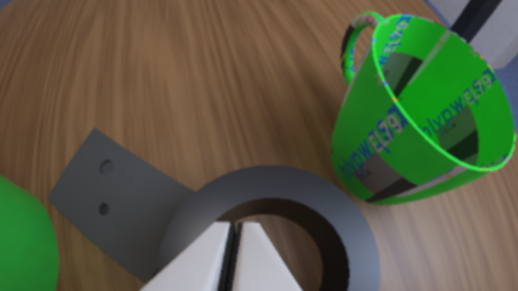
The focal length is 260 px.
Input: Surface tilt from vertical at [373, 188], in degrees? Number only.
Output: 7
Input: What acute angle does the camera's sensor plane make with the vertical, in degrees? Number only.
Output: 65
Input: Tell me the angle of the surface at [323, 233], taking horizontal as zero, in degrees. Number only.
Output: 90
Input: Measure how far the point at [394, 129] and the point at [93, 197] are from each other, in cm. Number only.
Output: 18.8
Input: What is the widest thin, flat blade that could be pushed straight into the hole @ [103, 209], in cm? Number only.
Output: 0.9
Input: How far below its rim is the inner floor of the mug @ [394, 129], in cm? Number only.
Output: 9.5
